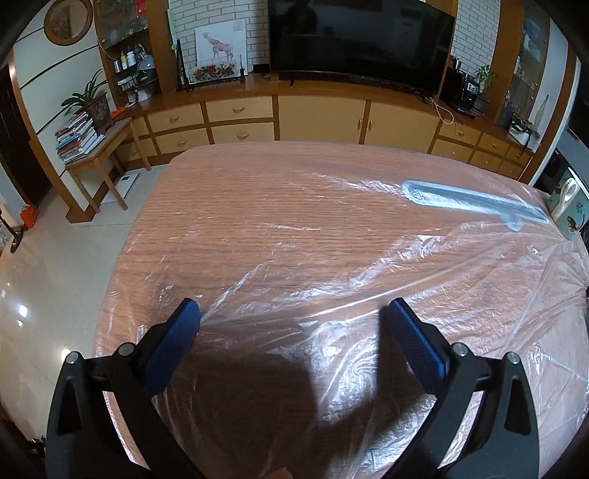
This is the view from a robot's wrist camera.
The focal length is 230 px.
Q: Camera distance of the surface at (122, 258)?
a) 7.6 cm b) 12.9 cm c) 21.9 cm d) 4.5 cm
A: b
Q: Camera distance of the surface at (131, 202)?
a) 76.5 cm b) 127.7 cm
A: b
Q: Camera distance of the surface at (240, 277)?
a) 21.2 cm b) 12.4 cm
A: b
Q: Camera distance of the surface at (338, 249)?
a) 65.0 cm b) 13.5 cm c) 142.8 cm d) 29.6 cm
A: b
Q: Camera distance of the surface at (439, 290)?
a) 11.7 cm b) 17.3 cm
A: a
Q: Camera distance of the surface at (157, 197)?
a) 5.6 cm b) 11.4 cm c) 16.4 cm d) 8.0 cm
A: c
